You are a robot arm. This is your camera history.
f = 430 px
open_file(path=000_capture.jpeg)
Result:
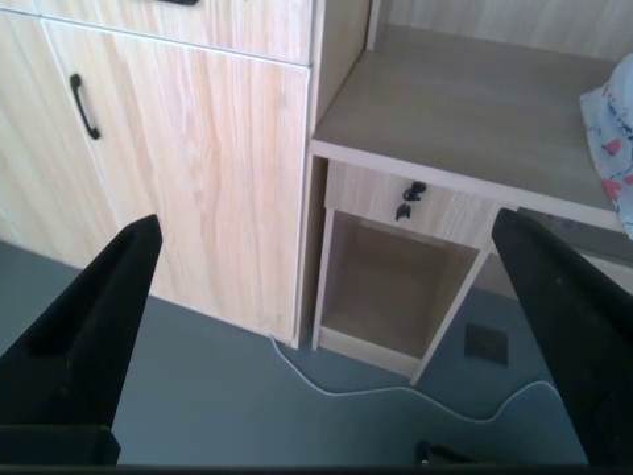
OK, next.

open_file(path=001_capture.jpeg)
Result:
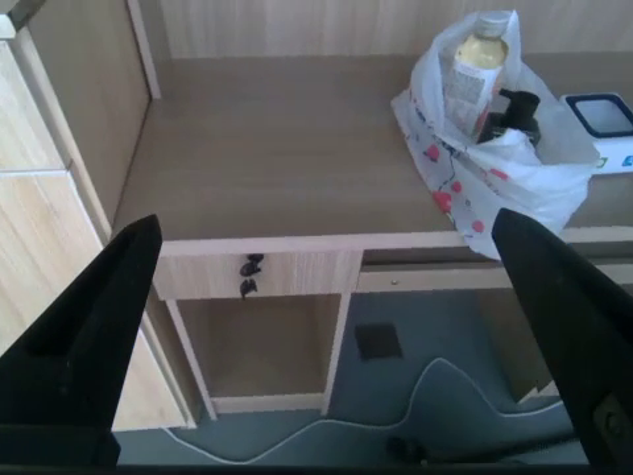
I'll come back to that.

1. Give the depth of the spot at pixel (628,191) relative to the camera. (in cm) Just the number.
58.6
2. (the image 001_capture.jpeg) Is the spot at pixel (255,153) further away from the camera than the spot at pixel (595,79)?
no
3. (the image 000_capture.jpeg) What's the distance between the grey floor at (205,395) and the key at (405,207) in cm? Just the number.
64.9
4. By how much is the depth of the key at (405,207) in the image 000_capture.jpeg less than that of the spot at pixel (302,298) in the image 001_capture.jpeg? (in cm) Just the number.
39.0
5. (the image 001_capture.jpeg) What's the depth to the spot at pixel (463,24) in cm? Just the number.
56.4
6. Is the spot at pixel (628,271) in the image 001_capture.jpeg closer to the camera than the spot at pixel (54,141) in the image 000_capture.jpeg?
yes
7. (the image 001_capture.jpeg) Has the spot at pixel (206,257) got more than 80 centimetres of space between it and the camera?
no
